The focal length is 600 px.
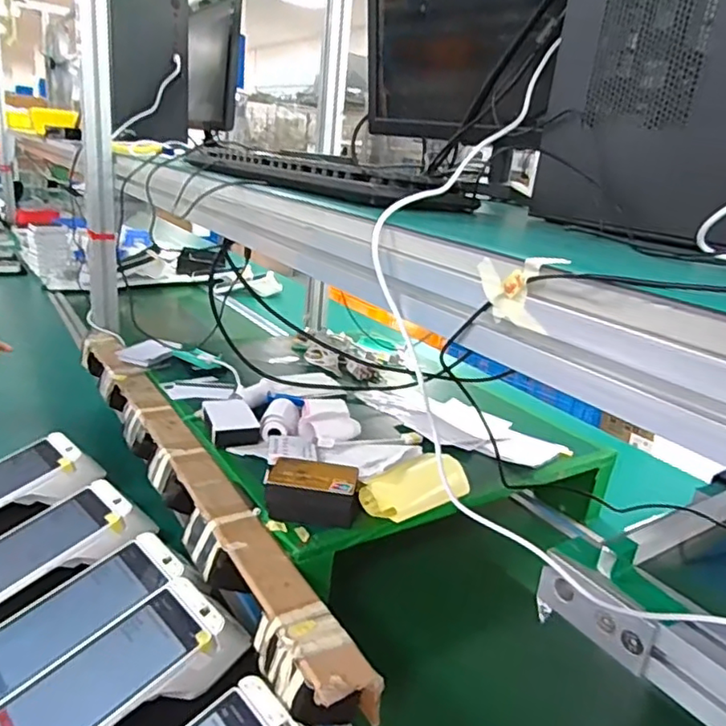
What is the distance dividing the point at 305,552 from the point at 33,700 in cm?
24.0

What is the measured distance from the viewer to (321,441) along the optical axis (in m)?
0.720

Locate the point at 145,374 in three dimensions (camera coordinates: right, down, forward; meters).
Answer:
(-0.329, 0.018, 0.904)

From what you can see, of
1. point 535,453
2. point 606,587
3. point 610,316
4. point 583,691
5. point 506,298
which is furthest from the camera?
point 535,453

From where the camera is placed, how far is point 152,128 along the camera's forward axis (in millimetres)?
1278

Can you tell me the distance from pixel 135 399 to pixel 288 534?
1.224 feet

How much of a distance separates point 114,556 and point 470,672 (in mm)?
420

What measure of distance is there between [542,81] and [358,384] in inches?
21.35

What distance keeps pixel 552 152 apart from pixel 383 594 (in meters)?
0.519

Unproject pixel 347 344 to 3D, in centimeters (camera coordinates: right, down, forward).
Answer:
(-2.8, -3.4, 106.1)

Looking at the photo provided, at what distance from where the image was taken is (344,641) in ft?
1.515

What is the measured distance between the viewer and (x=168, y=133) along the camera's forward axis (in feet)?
4.301

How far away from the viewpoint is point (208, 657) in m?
0.498

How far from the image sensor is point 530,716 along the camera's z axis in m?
0.666

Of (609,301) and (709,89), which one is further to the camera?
(709,89)

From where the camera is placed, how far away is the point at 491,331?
0.337 metres

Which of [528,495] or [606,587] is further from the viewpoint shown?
[528,495]

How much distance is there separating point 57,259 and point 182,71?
727 millimetres

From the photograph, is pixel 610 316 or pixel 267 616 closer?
pixel 610 316

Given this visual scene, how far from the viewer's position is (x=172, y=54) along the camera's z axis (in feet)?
4.241

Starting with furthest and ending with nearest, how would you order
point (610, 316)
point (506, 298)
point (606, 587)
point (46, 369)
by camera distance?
point (46, 369) → point (606, 587) → point (506, 298) → point (610, 316)

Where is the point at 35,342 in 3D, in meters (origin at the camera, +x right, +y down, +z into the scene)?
(-0.776, -0.049, 1.415)

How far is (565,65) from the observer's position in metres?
0.484
